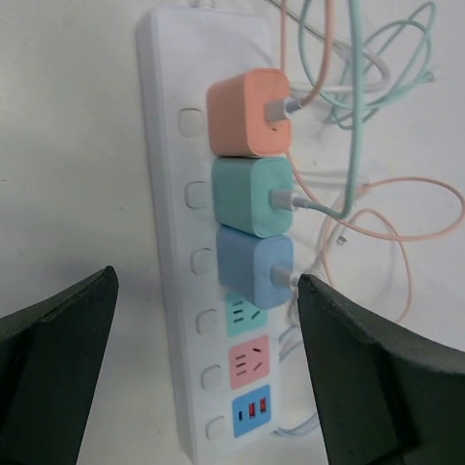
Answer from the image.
Let me know if the white power strip near 191,48 or the teal plug near 243,181 is nearer to the fingertips. Tell me briefly.

The teal plug is the closer one.

Is the orange plug near 240,131 to the gripper's left or to its right? Tell me briefly.

I'd say right.

Along the approach direction, how far is the orange plug near 240,131 past the fingertips? Tell me briefly.

Approx. 8.2 centimetres.

